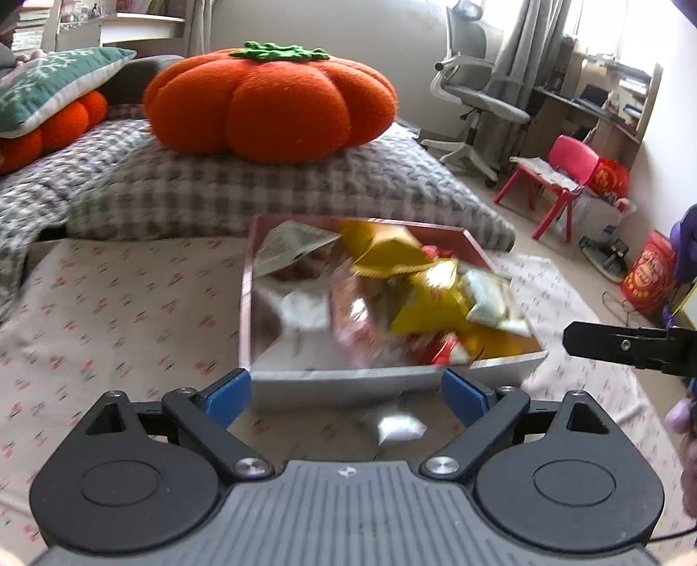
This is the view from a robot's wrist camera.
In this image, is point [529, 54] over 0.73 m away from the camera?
Yes.
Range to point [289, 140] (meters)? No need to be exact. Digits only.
0.3
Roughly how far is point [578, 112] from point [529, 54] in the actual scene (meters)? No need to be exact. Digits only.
0.5
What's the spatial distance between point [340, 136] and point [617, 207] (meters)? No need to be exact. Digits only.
1.6
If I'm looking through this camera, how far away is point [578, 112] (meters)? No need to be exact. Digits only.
1.4
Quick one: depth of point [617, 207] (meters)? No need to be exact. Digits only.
1.1
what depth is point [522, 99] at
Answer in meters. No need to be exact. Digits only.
1.6
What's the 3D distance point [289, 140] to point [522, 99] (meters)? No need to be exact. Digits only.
2.2
